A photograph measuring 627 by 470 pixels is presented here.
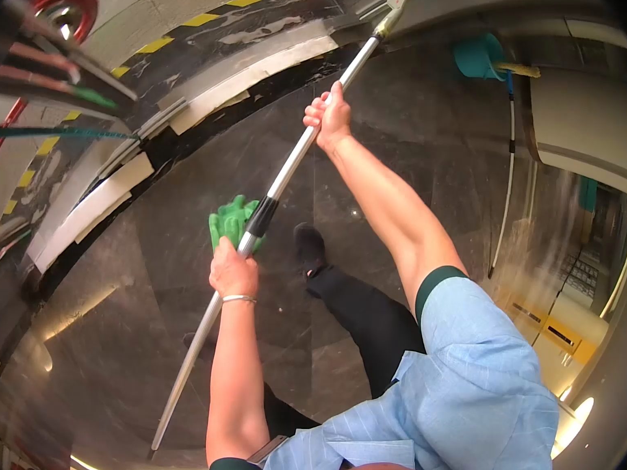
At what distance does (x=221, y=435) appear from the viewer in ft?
0.789

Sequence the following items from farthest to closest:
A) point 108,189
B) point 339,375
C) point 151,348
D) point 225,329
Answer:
point 339,375 > point 151,348 > point 108,189 > point 225,329

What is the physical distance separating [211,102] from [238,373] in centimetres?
68.0

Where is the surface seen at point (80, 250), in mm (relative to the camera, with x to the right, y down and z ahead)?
(-782, 50, 562)

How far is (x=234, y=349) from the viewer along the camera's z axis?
13.20 inches

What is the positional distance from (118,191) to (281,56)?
65.4 cm

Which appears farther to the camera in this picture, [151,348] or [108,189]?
[151,348]

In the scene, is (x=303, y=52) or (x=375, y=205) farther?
(x=303, y=52)

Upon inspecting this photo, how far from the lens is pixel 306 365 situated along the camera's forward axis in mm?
1133

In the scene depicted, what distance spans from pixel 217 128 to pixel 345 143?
0.452 metres

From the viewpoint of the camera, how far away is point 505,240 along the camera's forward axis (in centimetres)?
168.7

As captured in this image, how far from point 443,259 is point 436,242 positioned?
0.025 metres

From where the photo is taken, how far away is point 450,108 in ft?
3.164

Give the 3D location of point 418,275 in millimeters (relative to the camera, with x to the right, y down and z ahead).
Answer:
(129, 49, 285)

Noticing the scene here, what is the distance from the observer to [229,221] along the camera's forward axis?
45.1 centimetres

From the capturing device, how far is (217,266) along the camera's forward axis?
0.412 metres

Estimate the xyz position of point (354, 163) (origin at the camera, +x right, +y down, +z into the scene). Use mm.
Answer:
(64, -112, 376)

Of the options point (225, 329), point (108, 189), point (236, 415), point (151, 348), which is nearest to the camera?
point (236, 415)

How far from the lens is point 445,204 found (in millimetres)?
1068

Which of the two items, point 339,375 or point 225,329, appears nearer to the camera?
point 225,329

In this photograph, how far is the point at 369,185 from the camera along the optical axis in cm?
36.0

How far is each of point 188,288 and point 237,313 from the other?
536mm

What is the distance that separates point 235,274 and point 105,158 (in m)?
0.570
